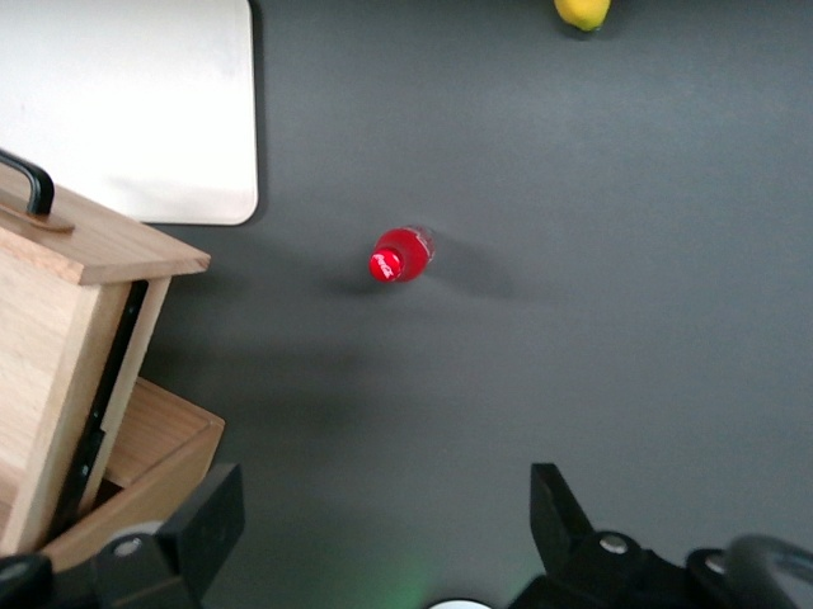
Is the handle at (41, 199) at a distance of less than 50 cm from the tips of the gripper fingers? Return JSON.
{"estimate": true}
